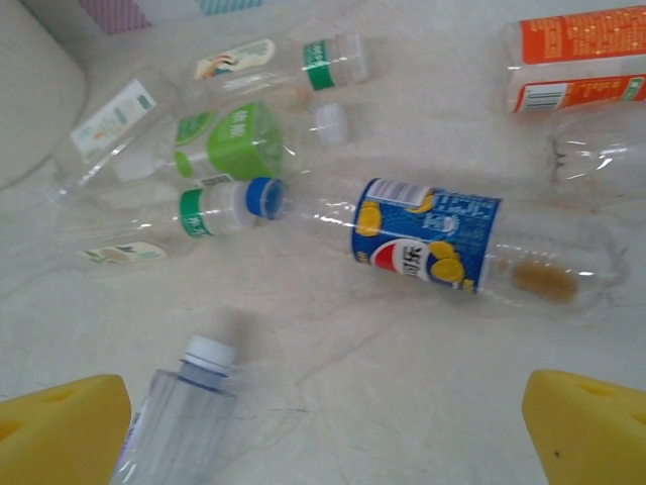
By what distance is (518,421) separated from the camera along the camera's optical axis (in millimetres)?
216

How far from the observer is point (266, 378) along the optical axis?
0.274 meters

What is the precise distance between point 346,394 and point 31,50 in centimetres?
49.9

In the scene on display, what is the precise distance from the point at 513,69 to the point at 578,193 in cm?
9.0

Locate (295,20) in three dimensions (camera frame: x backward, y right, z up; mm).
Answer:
(-439, -26, 248)

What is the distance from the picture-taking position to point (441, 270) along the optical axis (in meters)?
0.221

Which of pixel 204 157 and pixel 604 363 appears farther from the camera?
pixel 204 157

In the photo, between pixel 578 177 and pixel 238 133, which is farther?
pixel 238 133

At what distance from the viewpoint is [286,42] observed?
340 mm

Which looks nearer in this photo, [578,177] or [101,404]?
[101,404]

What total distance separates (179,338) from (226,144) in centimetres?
15.6

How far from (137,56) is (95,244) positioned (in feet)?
1.059

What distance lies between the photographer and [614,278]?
190 millimetres

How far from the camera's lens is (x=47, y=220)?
431 mm

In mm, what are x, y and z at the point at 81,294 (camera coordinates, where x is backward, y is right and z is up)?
(-366, -221, -47)

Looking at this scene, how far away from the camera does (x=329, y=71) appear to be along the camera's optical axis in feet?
1.085

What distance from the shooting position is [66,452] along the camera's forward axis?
74mm
